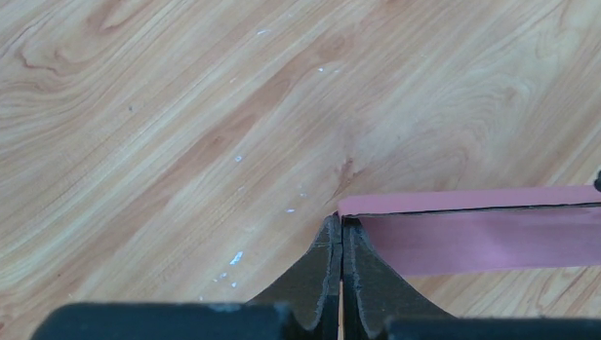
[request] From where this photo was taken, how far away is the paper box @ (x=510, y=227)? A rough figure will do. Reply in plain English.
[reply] From the lens, the paper box @ (x=510, y=227) is about 15cm away.
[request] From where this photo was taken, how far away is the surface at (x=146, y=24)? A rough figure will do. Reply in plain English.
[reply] From the lens, the surface at (x=146, y=24) is about 25cm away.
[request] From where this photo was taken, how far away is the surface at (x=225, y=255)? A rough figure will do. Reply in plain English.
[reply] From the lens, the surface at (x=225, y=255) is about 23cm away.
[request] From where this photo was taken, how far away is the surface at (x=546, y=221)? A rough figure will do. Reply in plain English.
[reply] From the lens, the surface at (x=546, y=221) is about 15cm away.
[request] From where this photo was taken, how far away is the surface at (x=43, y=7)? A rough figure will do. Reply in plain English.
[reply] From the lens, the surface at (x=43, y=7) is about 25cm away.
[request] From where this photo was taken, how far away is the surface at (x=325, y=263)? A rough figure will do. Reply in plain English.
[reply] From the lens, the surface at (x=325, y=263) is about 10cm away.
